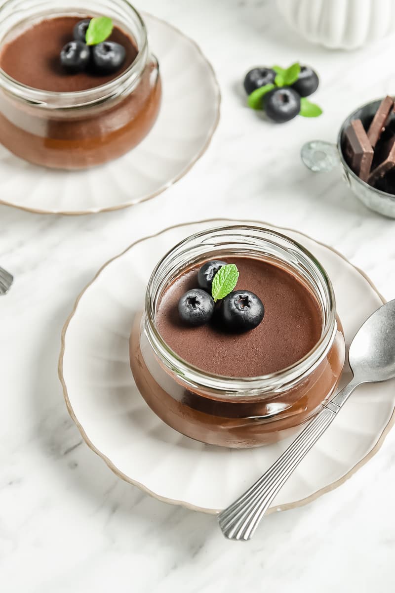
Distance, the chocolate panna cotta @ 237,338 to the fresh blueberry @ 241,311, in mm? My estimate is 14 millimetres.
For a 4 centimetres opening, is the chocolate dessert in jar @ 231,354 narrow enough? no
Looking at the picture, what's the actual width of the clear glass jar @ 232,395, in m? Close to 0.084 metres.
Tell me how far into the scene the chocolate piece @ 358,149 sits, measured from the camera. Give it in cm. Roughly 46.6 centimetres from the viewpoint.
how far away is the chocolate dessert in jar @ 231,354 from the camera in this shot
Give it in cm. About 39.3 centimetres.
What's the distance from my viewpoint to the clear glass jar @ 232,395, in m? Close to 0.375 metres.
